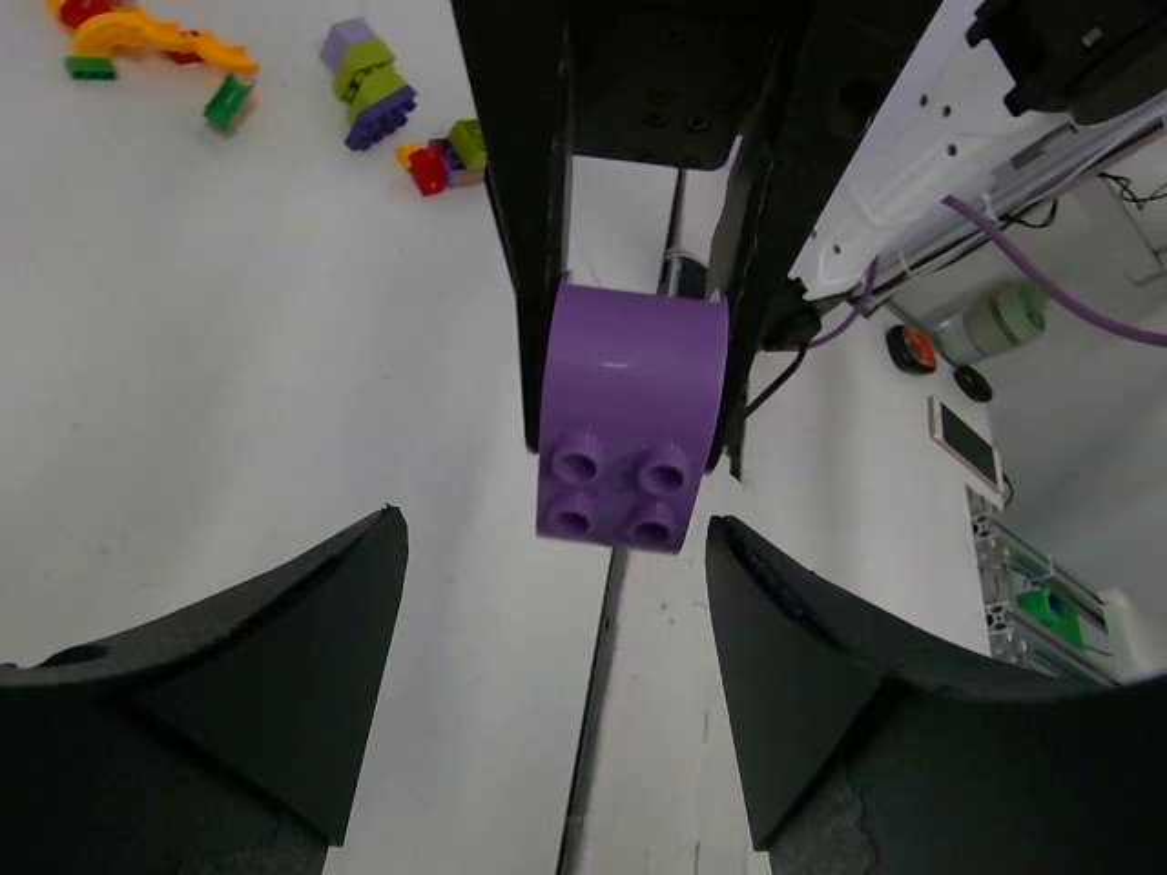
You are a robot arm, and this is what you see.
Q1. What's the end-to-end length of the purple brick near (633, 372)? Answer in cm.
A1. 5 cm

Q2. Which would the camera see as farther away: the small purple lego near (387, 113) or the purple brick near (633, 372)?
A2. The small purple lego

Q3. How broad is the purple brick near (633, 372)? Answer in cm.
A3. 3 cm

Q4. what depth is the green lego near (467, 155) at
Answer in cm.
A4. 54 cm

